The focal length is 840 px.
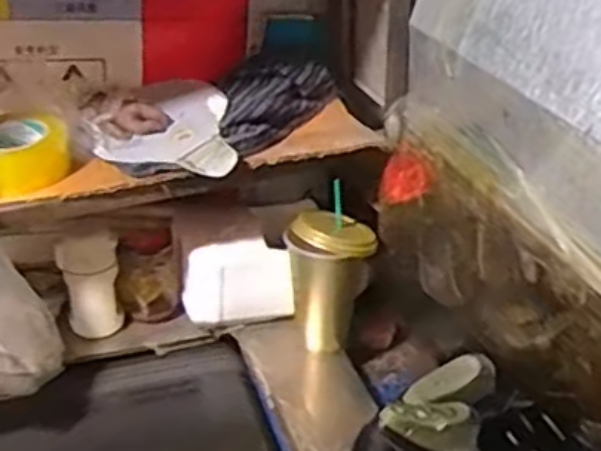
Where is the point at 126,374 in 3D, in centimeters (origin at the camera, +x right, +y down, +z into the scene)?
(-22.9, 19.7, 111.0)

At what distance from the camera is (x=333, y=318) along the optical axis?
1.15m

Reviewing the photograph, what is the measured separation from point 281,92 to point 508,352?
1.460ft

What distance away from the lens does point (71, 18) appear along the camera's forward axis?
43.44 inches

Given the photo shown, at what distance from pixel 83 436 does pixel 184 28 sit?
563 millimetres

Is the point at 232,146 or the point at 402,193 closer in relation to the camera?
the point at 232,146

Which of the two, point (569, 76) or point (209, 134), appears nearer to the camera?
point (569, 76)

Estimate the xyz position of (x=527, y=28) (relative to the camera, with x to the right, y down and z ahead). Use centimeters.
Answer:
(22.1, -19.1, 81.8)

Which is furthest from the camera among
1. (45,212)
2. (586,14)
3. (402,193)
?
(402,193)

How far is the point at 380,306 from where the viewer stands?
1192mm

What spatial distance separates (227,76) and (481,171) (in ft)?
1.37

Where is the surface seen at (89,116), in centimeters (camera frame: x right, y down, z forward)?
(-26.9, -13.9, 107.5)

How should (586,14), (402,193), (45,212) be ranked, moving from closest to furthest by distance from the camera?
(586,14)
(45,212)
(402,193)

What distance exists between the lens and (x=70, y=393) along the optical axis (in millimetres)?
1071

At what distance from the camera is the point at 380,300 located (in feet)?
3.89

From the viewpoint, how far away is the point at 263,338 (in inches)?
45.68

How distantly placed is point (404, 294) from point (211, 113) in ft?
1.22

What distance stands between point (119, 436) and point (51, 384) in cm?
12.1

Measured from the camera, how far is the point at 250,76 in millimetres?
1125

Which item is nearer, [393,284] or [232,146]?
[232,146]

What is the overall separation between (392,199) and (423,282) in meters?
0.12

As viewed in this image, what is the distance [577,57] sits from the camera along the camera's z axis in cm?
75.0

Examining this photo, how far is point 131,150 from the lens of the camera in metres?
1.06
